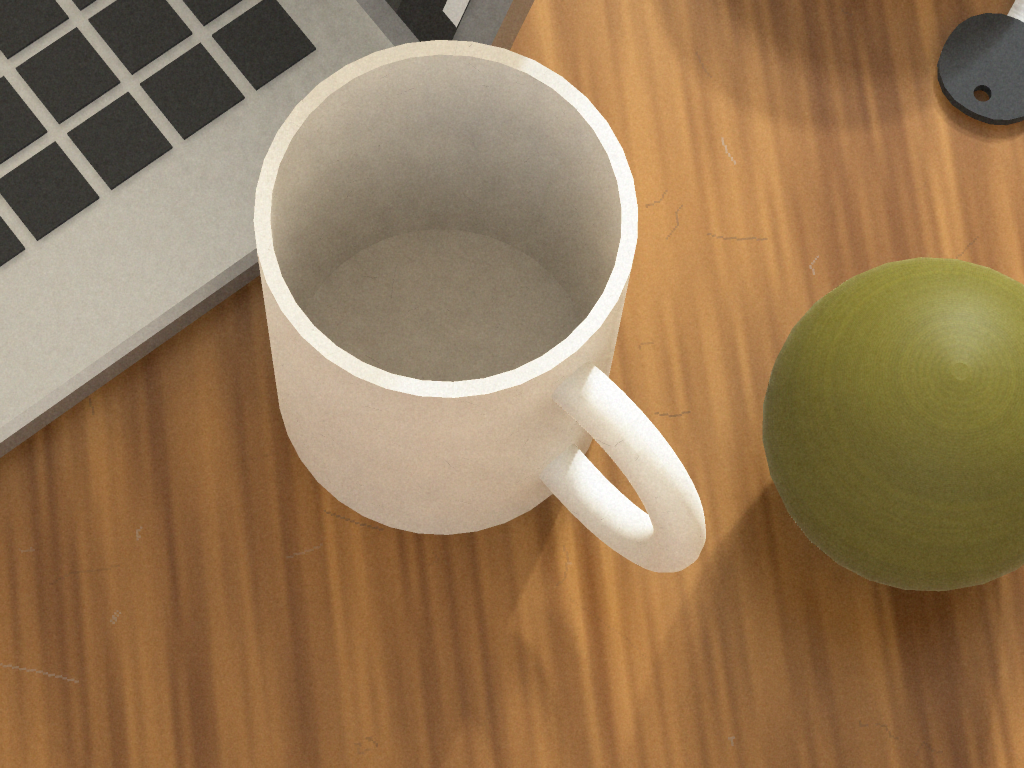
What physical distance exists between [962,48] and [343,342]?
0.153 metres

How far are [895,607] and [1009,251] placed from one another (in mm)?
84

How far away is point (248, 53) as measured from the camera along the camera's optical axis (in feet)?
2.013

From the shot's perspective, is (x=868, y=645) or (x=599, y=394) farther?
(x=868, y=645)

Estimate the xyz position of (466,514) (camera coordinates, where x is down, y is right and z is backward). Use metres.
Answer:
(0.027, -0.009, -0.582)

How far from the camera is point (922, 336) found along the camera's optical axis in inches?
21.35

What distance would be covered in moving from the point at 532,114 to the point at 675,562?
8.9 cm

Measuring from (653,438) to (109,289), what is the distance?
0.137 metres

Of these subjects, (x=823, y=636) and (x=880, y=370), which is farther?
(x=823, y=636)

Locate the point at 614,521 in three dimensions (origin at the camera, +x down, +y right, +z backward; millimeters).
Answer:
(27, 20, -566)

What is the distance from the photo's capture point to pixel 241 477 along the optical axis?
597mm

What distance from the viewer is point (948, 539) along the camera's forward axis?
545 mm

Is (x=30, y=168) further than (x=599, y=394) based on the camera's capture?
Yes

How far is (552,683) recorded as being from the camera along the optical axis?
1.921 ft

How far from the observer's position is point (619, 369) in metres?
0.607

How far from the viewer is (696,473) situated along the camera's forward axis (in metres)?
0.601

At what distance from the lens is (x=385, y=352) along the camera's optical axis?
603 millimetres
